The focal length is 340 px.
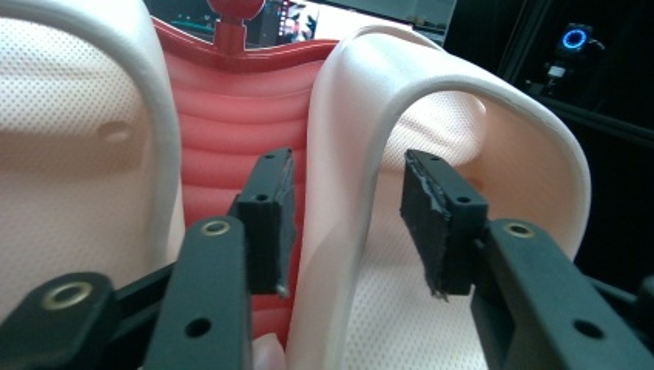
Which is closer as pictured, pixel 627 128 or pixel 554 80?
pixel 627 128

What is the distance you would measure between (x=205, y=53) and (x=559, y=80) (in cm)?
127.0

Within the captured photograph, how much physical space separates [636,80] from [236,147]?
1.227 metres

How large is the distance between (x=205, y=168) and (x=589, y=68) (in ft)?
4.218

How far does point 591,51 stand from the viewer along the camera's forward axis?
1.023 m

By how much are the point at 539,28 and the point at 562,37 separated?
0.077 metres

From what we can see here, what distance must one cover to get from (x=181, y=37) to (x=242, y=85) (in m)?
0.039

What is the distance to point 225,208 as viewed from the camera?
151 mm

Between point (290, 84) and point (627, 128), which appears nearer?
point (290, 84)

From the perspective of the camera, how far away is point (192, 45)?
0.588 feet

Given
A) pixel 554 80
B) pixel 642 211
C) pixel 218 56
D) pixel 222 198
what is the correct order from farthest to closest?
pixel 554 80 → pixel 642 211 → pixel 218 56 → pixel 222 198

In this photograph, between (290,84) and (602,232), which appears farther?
(602,232)

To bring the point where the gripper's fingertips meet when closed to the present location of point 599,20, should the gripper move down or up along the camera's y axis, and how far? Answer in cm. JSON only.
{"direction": "up", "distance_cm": 49.0}

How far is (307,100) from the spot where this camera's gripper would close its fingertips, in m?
0.104

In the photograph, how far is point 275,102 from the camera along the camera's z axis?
0.628 feet

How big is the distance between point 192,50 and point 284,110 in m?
0.058

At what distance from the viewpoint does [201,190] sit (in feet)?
0.495

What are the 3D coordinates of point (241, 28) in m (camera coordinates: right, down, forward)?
(-0.047, -0.087, 0.184)

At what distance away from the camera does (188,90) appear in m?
0.174

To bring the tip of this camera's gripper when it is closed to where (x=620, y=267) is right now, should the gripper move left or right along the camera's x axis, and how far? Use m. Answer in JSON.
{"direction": "right", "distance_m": 0.838}

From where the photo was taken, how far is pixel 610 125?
37.27 inches

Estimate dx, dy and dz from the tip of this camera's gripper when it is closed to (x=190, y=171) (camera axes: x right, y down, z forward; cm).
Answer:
(-6.8, -0.2, 4.6)

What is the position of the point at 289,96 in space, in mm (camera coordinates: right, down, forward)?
(-22, -52, 197)

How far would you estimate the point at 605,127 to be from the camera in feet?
3.129

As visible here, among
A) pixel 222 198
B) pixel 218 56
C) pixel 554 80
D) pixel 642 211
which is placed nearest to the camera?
pixel 222 198

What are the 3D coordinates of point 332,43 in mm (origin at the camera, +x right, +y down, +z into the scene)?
(3, -93, 221)

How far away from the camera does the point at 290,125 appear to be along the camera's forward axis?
18.7 centimetres
